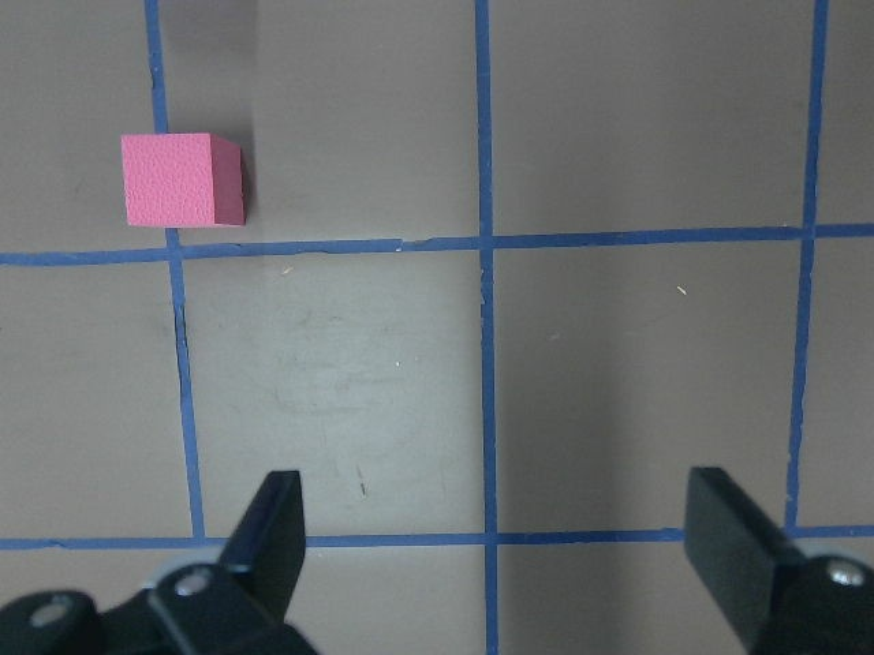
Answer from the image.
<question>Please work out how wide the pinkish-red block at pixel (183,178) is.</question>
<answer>77 mm</answer>
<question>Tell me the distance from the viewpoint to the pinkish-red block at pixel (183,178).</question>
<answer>424 mm</answer>
